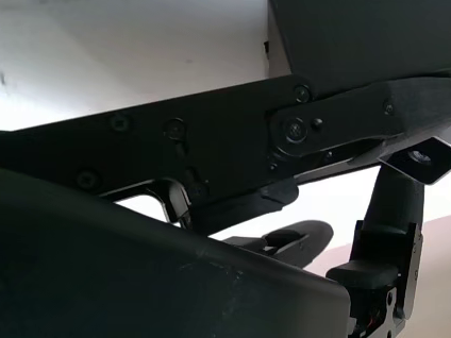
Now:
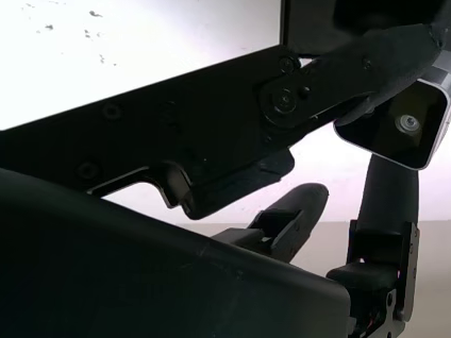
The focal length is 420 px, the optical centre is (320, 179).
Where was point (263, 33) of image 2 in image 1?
hidden
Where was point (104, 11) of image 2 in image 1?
hidden
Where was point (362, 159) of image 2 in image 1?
[360, 204]
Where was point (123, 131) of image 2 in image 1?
on the gripper
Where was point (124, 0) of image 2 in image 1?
hidden
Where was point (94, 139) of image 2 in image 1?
on the gripper
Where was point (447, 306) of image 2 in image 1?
out of view
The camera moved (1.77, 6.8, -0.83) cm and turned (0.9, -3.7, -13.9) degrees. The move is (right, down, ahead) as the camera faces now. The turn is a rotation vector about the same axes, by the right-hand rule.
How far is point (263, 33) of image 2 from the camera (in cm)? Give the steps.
In image 1: hidden, so can't triangulate
Estimated depth ≈ 23.9 cm
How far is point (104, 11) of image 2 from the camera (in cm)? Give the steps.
In image 1: hidden, so can't triangulate
Estimated depth ≈ 21.5 cm
